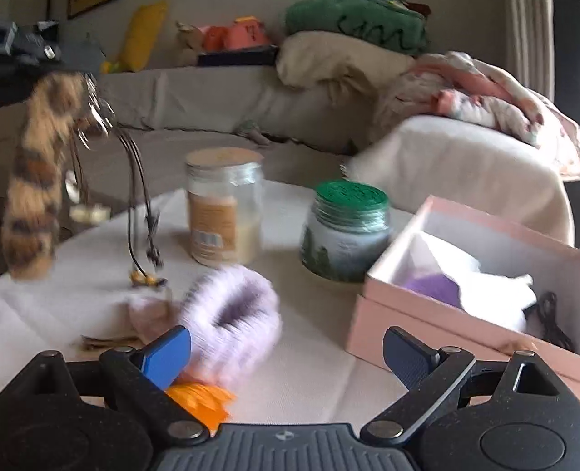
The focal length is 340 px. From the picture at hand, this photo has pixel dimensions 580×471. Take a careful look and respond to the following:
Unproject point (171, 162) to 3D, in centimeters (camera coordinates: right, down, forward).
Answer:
(-32.1, -20.2, 86.7)

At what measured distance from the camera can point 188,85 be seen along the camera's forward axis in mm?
1257

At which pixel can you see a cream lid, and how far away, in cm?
(224,158), 30.6 cm

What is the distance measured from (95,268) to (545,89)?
0.997 meters

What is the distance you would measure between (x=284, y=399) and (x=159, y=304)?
124mm

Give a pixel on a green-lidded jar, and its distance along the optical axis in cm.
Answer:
(344,230), 27.3 cm

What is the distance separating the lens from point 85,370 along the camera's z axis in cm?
7.4

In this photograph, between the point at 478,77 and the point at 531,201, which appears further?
the point at 478,77

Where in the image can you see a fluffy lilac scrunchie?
(235, 321)

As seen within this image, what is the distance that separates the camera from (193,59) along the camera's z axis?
1.269m

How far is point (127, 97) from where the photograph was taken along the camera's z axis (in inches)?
55.57

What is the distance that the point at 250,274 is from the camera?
22.4 centimetres

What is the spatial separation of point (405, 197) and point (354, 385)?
31.6 centimetres

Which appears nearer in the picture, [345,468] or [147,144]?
[345,468]

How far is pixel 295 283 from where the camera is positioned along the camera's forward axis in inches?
12.15

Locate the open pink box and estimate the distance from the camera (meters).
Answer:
(485, 343), 0.167 meters

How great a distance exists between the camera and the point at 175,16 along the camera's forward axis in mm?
1377

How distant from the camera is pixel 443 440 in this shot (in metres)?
0.049

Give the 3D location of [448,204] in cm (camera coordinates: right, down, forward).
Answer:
(17.3, -3.5, 33.9)

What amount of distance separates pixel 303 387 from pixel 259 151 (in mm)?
850

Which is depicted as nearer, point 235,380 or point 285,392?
point 235,380

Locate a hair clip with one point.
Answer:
[108, 343]
